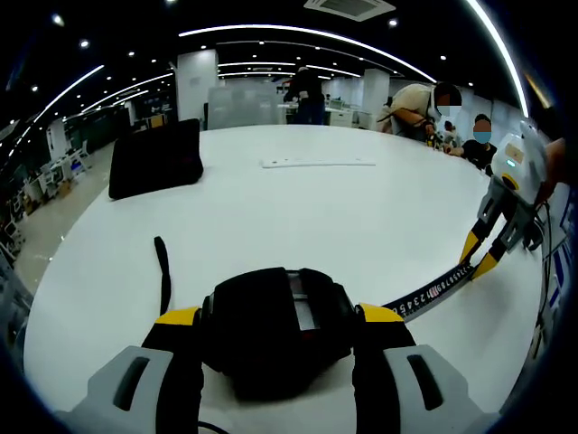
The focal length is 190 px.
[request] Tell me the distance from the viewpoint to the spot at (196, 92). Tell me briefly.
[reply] Somewhere near 362 centimetres.
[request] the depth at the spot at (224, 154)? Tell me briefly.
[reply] The camera is 52 centimetres from the spot at (224, 154).
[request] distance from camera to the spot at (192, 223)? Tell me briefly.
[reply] I'd say 25 centimetres.
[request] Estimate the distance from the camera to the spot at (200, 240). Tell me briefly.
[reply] Somewhere near 23 centimetres.
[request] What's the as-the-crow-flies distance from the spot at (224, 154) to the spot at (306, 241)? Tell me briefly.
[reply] I get 41 centimetres.
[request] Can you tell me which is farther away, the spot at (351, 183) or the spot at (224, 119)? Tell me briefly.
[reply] The spot at (224, 119), I'd say.
